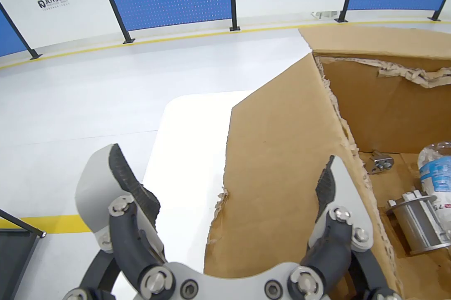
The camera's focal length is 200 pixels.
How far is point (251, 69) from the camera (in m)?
1.90
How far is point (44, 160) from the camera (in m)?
1.33
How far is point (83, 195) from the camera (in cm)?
8.0
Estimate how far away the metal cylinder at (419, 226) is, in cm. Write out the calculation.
Real span ≈ 6.6 cm
Edge pixels: (408, 192), (428, 251)
Span in pixels = sqrt((428 - 408)^2 + (251 - 192)^2) = 62 px
Depth = focal length * real span / span in pixels = 200 * 6.6 / 62 = 21.3 cm
